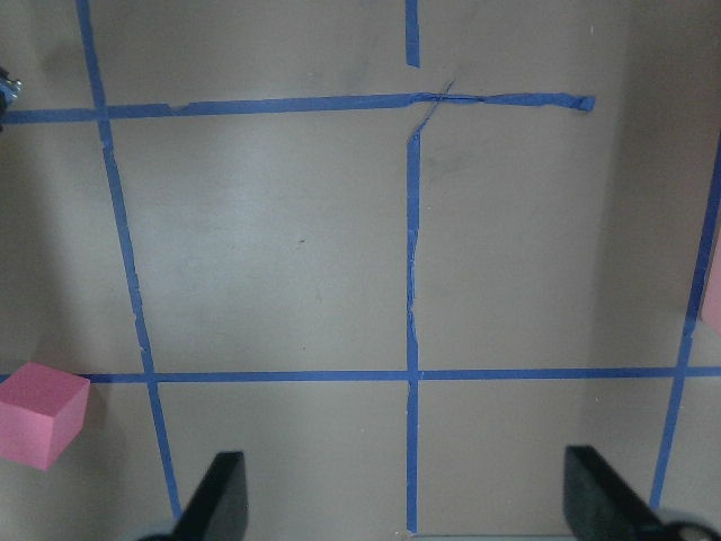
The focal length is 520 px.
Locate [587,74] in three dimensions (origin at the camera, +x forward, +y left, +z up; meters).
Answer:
(0.385, -0.166, 0.146)

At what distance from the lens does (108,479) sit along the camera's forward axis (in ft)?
1.737

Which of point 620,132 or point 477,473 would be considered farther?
point 477,473

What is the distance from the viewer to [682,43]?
375 mm

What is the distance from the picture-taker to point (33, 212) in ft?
1.439

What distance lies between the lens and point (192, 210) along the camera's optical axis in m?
0.432

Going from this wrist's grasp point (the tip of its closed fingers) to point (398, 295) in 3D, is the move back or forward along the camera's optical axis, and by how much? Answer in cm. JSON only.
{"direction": "forward", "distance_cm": 28.9}

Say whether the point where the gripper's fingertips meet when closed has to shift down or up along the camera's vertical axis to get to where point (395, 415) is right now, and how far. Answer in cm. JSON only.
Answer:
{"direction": "down", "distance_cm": 7.6}

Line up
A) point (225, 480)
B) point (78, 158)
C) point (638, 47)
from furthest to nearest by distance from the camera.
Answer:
point (78, 158), point (638, 47), point (225, 480)

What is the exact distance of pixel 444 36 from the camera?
38.1 cm

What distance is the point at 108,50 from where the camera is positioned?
15.48 inches

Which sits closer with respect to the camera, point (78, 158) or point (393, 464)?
point (78, 158)

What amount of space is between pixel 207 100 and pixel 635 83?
322 millimetres

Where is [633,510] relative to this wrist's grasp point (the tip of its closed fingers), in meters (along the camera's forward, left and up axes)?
(-0.049, -0.046, 0.007)

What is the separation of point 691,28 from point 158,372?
514mm

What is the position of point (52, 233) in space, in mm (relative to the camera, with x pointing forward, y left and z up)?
(444, 263, 33)

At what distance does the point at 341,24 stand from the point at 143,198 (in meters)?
0.210

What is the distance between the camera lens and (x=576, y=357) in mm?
461

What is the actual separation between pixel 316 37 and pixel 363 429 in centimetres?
34.2

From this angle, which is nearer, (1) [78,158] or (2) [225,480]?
(2) [225,480]

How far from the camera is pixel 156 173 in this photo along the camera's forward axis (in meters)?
0.423

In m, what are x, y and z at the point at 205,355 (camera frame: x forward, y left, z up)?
(0.477, 0.142, -0.076)

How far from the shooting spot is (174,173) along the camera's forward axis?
422mm

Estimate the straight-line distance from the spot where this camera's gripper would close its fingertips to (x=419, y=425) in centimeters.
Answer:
34.5

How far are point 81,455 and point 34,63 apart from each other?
0.366 m

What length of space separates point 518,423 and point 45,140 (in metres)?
0.474

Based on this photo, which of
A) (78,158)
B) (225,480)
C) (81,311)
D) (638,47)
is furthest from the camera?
(81,311)
